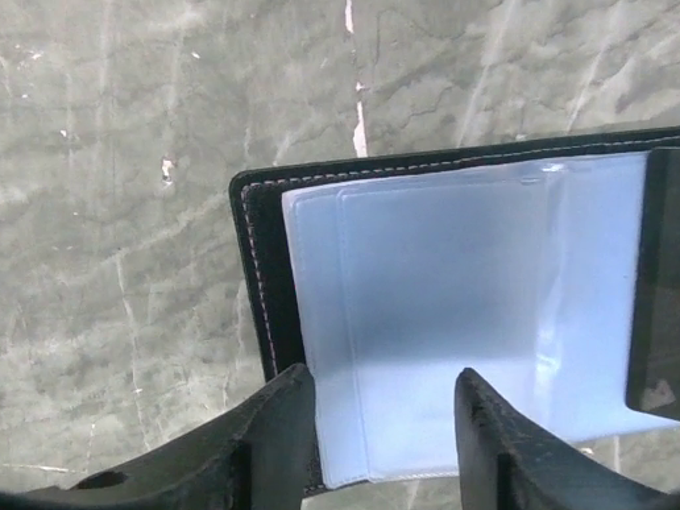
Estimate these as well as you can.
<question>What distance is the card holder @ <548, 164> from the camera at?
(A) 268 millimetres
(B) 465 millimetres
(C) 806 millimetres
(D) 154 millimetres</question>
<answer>D</answer>
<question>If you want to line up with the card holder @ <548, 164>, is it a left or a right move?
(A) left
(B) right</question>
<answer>B</answer>
